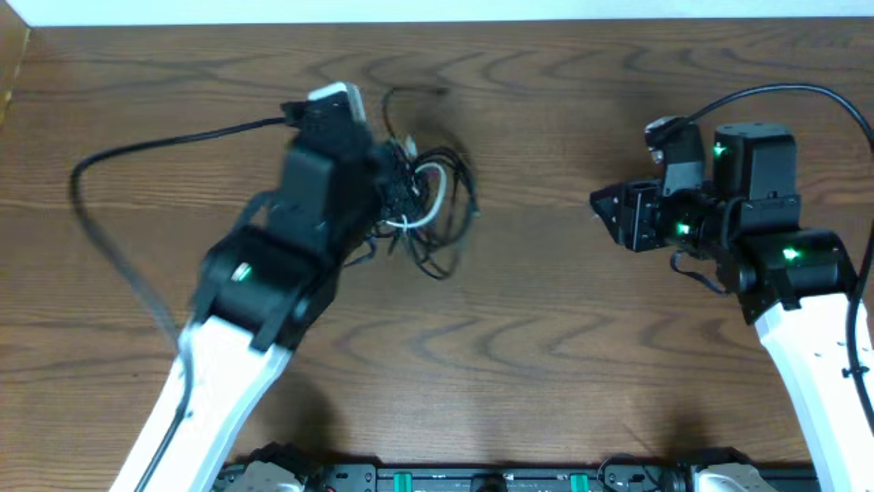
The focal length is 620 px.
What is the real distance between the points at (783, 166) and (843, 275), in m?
0.098
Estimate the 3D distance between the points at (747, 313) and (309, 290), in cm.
35.0
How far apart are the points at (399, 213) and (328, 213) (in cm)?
13.4
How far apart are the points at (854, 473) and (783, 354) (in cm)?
9.3
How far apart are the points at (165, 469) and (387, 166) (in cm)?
30.0
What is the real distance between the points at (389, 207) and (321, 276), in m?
0.152
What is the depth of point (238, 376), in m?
0.414
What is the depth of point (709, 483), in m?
0.646
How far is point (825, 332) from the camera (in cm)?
44.8
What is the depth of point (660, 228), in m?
0.624
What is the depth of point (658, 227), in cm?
62.5
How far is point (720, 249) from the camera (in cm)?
51.6
